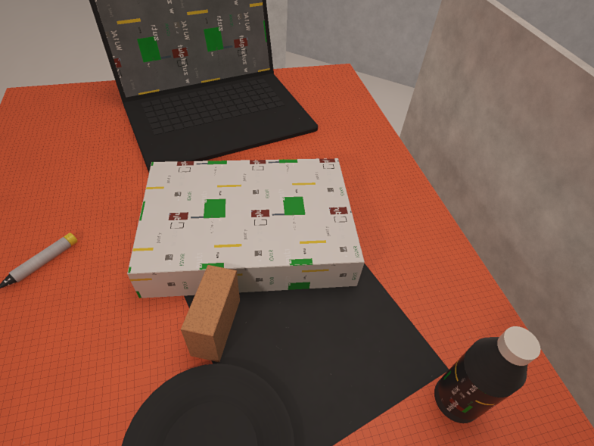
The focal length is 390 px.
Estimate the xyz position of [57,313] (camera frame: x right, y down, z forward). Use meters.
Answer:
(-0.301, 0.113, 0.492)

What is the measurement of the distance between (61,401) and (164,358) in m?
0.11

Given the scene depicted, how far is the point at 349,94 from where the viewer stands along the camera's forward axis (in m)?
0.87

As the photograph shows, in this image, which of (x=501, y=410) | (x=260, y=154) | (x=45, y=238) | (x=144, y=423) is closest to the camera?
(x=144, y=423)

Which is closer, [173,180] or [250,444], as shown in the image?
[250,444]

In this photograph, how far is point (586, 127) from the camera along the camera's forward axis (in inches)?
24.13

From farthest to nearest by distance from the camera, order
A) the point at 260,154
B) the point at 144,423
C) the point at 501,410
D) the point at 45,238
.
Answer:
the point at 260,154 → the point at 45,238 → the point at 501,410 → the point at 144,423

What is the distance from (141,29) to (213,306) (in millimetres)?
578

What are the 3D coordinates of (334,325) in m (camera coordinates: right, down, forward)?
(0.048, 0.132, 0.501)

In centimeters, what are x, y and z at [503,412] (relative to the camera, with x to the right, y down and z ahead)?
(23.5, 21.5, 44.4)

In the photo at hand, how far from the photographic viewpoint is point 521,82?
2.365 ft

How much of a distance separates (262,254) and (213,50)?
0.52 metres

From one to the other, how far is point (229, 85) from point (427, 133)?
1.768 ft

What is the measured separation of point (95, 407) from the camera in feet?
1.39

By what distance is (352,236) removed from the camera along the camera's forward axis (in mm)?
524

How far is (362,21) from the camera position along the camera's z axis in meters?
2.50

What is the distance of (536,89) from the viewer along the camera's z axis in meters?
0.69

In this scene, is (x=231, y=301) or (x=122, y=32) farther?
(x=122, y=32)

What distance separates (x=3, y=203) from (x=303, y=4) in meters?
2.49

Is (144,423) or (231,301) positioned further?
(231,301)

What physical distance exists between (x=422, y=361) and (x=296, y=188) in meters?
0.29

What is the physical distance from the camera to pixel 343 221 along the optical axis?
541mm

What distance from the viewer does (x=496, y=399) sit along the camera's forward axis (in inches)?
14.53
